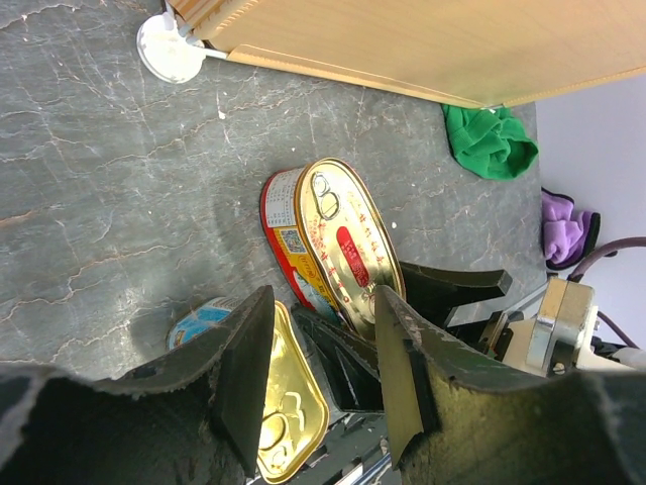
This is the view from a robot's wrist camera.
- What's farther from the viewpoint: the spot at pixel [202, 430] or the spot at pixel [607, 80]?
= spot at pixel [607, 80]
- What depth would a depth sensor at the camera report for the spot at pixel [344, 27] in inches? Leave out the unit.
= 8.6
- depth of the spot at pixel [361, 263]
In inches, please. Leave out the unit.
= 11.1
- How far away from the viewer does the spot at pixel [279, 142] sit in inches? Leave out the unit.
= 11.1
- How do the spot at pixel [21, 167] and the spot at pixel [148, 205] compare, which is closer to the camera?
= spot at pixel [21, 167]
